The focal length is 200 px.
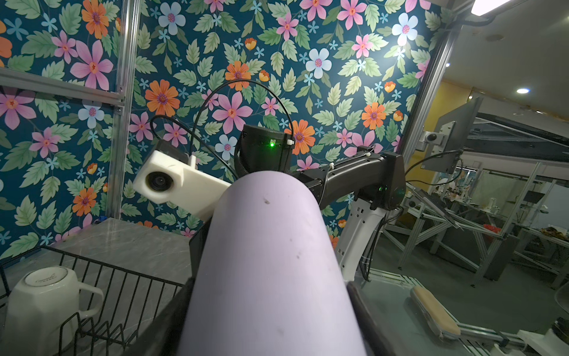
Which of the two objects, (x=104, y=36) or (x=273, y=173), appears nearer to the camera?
(x=273, y=173)

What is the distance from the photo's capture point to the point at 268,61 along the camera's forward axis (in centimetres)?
68.6

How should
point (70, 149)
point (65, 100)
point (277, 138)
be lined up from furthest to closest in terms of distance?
point (70, 149), point (65, 100), point (277, 138)

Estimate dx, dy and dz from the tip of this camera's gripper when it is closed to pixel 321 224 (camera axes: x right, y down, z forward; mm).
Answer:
(28, -28, 16)

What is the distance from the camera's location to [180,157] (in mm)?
191

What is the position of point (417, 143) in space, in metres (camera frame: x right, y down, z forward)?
(0.532, -0.125, 0.729)

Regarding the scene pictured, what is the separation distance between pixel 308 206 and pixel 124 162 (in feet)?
2.805

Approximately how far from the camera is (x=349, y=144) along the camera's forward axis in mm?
752

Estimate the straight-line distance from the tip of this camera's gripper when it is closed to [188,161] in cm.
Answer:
15.0

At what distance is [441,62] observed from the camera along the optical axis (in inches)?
26.46

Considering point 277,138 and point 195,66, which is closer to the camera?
point 277,138

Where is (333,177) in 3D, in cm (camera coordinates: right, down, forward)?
(10.2, -0.5, 33.3)

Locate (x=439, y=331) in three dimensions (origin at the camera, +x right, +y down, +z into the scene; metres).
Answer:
(0.509, 0.429, 0.605)

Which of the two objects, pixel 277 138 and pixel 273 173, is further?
pixel 277 138

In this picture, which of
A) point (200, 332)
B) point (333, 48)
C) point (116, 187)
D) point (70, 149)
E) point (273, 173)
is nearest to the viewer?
point (200, 332)

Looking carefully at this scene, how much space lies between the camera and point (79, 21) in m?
0.503

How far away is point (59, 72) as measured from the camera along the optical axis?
48.8 centimetres

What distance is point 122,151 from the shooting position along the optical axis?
72.3cm

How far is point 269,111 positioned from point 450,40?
63.5 centimetres

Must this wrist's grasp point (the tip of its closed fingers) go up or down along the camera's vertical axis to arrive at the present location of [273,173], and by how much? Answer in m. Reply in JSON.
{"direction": "up", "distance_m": 0.055}

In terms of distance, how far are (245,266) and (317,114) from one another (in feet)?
2.362

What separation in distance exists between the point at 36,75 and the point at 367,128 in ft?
3.044

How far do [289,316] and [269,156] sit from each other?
0.217 metres

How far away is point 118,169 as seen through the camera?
28.86 inches

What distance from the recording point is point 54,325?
304mm

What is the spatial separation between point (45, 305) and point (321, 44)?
2.874 ft

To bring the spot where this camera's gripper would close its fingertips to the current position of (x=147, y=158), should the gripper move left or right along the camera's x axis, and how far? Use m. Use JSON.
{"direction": "left", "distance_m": 0.104}
